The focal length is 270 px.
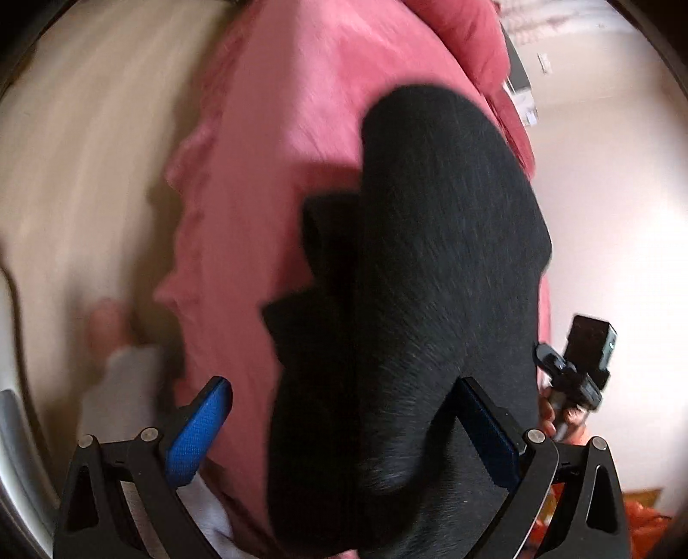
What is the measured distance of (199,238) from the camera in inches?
10.15

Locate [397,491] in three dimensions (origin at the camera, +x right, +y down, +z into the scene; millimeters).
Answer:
(20, 71, 76)

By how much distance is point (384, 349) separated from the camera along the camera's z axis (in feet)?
0.260

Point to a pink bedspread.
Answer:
(280, 128)

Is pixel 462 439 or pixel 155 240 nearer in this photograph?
pixel 462 439

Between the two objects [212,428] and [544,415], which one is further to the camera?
[544,415]

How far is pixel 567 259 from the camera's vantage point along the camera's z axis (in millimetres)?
1626

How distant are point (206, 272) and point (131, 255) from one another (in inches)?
13.85

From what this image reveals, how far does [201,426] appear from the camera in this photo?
75 mm

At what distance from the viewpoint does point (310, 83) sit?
0.150 meters

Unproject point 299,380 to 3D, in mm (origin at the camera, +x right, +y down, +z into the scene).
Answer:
(-17, 34, 103)

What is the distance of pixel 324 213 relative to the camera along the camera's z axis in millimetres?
112

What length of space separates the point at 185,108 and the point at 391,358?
2.607 feet

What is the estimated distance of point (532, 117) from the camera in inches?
60.94

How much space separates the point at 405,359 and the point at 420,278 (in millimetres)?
26

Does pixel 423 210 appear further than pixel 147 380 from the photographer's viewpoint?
No

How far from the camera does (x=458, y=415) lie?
9.4 cm

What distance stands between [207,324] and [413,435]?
22.1 cm
